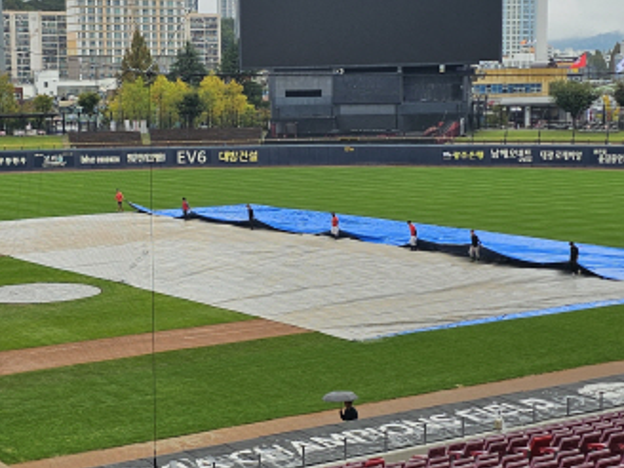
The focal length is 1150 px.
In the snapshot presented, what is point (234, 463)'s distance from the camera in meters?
20.2

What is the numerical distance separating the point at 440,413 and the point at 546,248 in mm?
22325

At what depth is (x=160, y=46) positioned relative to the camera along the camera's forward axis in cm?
7857

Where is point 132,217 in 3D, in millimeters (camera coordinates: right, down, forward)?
(-8806, -792, 55973)

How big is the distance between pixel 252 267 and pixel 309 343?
12048 millimetres

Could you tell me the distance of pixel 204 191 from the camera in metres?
69.2

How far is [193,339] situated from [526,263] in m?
15.3

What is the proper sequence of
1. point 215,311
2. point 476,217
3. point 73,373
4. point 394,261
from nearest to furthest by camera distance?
point 73,373
point 215,311
point 394,261
point 476,217

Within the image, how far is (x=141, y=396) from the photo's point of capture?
80.9ft

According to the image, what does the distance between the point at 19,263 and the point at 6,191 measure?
28718 millimetres

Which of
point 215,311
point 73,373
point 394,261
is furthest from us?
point 394,261

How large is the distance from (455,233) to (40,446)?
2937cm

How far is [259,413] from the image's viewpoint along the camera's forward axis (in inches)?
927

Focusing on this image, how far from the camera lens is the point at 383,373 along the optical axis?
26675 mm

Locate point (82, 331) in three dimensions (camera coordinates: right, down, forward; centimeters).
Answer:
(-622, 266, 3087)

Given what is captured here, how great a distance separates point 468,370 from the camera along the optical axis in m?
27.0

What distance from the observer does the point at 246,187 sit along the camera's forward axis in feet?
234

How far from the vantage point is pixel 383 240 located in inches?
1851

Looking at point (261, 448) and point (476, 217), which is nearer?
point (261, 448)

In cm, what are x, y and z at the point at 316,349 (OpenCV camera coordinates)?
(11, 288, 2896)

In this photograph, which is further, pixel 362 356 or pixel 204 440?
pixel 362 356

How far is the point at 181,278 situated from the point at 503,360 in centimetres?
1459

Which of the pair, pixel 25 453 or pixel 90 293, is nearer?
pixel 25 453
